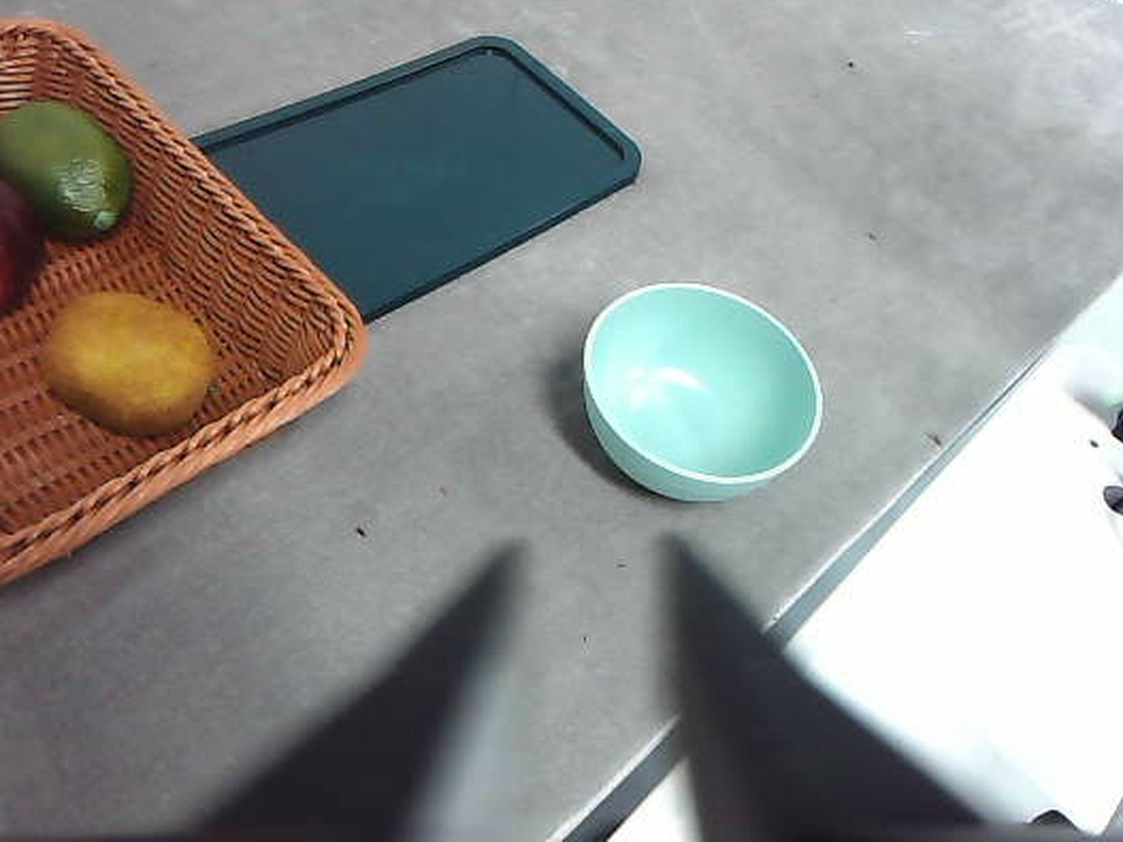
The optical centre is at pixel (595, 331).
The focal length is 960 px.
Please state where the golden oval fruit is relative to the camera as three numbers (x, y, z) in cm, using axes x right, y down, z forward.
(-19.6, 1.3, 40.9)
